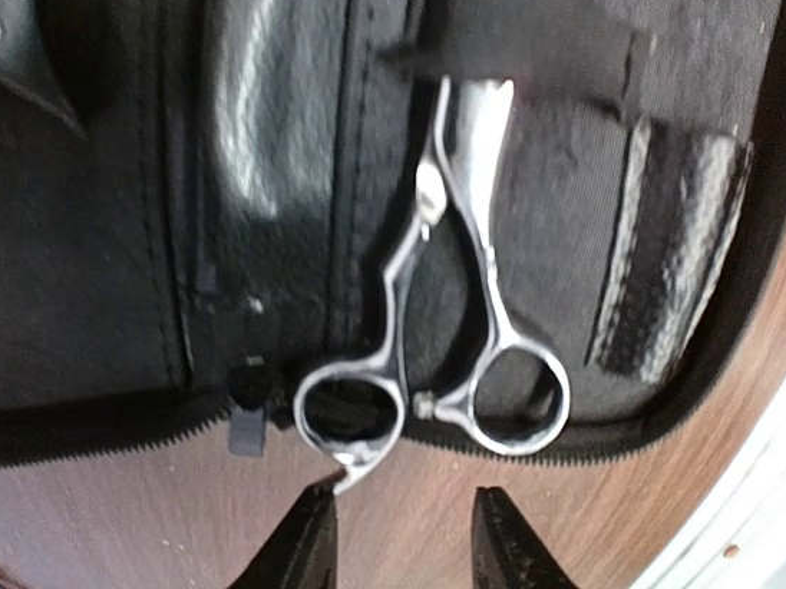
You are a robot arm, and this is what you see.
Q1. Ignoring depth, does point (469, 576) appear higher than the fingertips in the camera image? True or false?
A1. False.

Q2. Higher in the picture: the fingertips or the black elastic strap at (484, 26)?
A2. The black elastic strap at (484, 26).

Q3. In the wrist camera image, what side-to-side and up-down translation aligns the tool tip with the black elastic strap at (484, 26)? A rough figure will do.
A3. Right: 0 in; up: 4 in.

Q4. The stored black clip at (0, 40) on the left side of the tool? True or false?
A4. True.

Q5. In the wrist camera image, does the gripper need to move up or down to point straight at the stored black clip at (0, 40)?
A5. Up.

